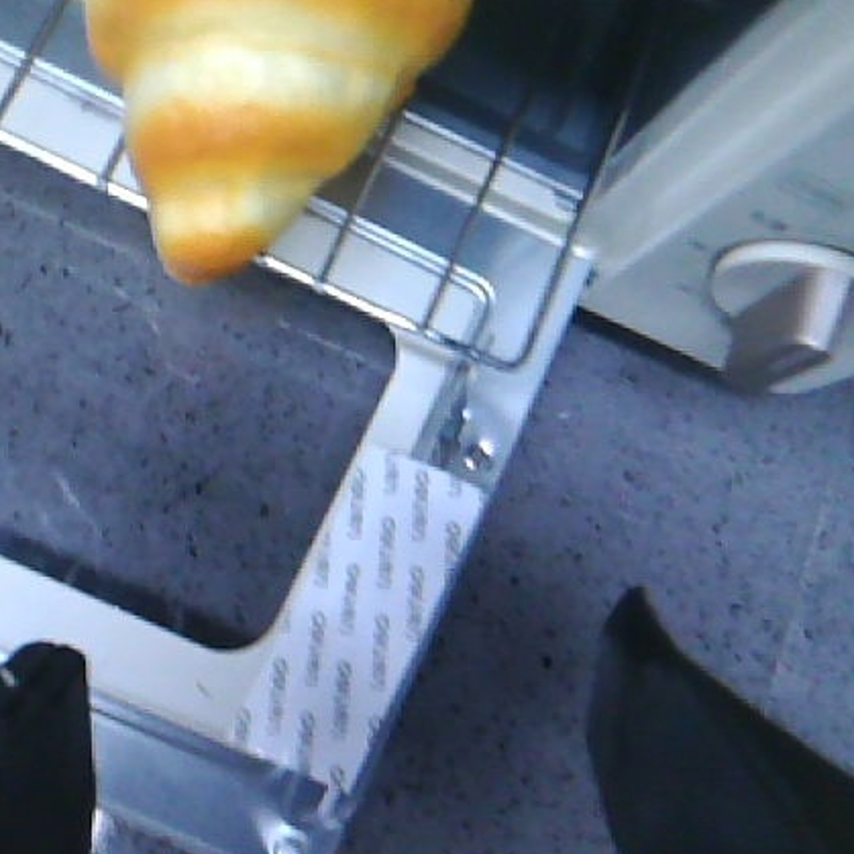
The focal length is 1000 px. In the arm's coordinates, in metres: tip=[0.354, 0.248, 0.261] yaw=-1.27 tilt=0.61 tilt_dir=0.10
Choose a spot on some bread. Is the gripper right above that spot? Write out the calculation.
Bread: at (257, 76)
Where the gripper would land: (271, 698)
Gap right in the image ~ -0.008 m
Gap up in the image ~ 0.099 m
Image right, in the arm's axes = (cos(yaw), sin(yaw)) = (cos(-1.27), sin(-1.27)) = (0.296, -0.955)
Image up, in the arm's axes = (-sin(yaw), cos(yaw)) = (0.955, 0.296)
Move = gap right * image right + gap up * image up = -0.008 * (0.296, -0.955) + 0.099 * (0.955, 0.296) = (0.092, 0.037) m
New position = tip + move = (0.354, 0.248) + (0.092, 0.037) = (0.446, 0.285) m
Distance to move = sqrt(0.092**2 + 0.037**2) = 0.099 m
Lined up (within 0.02 m)? 0.099 >= 0.02, so no
